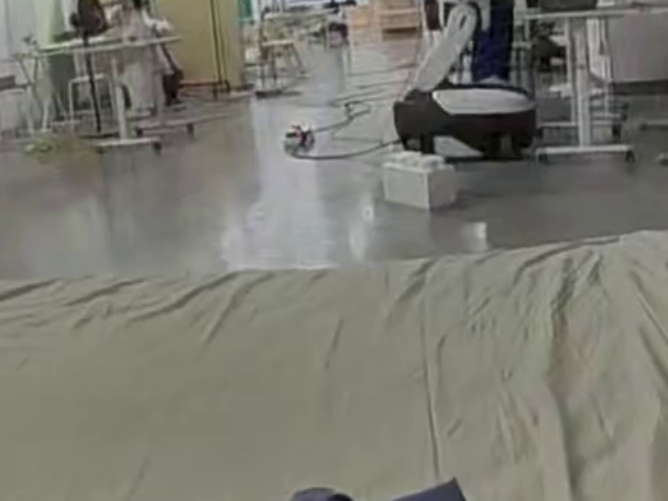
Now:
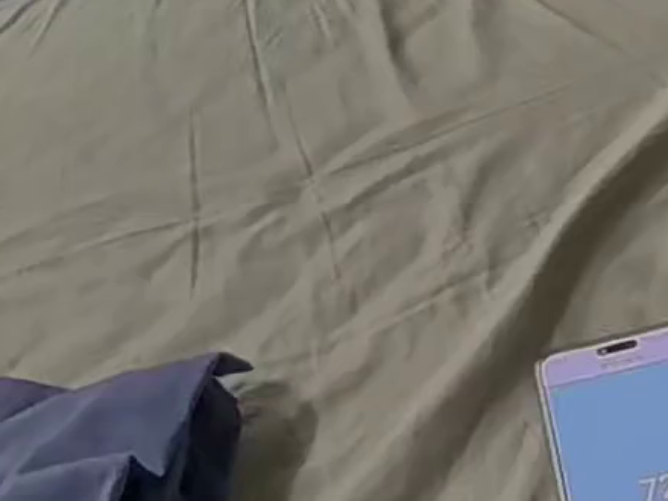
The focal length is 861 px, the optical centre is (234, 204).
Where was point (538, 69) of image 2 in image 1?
out of view
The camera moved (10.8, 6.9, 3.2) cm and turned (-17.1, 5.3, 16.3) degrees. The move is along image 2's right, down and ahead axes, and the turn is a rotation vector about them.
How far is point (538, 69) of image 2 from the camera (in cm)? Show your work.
Same point in image 1: out of view, so can't triangulate
Depth ~ 53.8 cm
